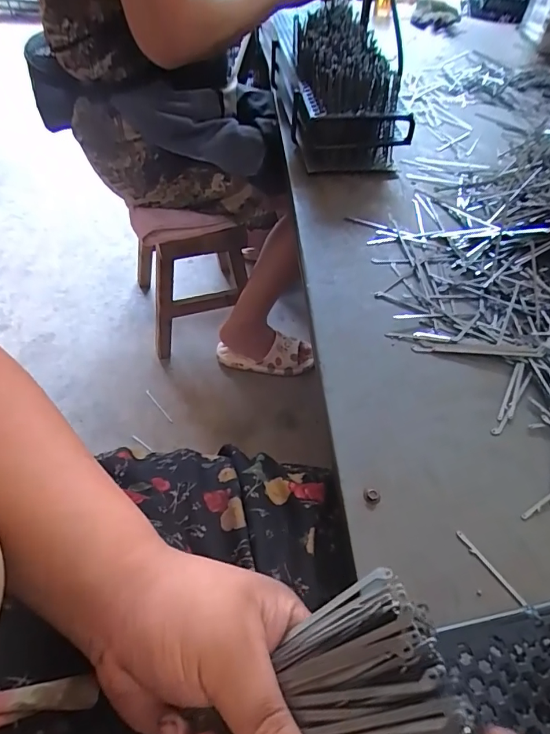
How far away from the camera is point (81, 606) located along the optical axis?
0.684 ft

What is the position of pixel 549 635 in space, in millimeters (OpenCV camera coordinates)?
(139, 136, 220)

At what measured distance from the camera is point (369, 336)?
0.474m

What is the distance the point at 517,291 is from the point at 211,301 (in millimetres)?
660

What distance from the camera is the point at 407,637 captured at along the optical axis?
0.172m

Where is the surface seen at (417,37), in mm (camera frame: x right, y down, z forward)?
(373, -860, 1176)

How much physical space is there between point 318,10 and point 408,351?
0.689 meters

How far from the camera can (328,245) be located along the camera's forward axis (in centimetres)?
56.1

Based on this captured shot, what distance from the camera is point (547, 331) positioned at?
479mm

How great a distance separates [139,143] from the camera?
2.411 ft

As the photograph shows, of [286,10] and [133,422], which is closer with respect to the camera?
[286,10]

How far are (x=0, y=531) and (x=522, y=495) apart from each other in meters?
0.368

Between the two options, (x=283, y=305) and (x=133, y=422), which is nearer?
(x=133, y=422)

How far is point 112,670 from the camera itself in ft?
0.670

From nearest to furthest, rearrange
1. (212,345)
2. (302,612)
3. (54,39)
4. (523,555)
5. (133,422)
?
(302,612) → (523,555) → (54,39) → (133,422) → (212,345)

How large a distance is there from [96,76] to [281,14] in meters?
0.374

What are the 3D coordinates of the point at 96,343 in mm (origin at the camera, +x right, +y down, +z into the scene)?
(-431, -56, 1090)

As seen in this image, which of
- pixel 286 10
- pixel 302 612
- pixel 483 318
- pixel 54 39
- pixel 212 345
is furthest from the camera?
pixel 212 345

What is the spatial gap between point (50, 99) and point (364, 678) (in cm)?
86.7

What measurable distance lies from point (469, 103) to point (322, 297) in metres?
0.726

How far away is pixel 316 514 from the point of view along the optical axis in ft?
1.287

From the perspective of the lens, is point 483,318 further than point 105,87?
No

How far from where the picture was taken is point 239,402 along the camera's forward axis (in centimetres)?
101.8
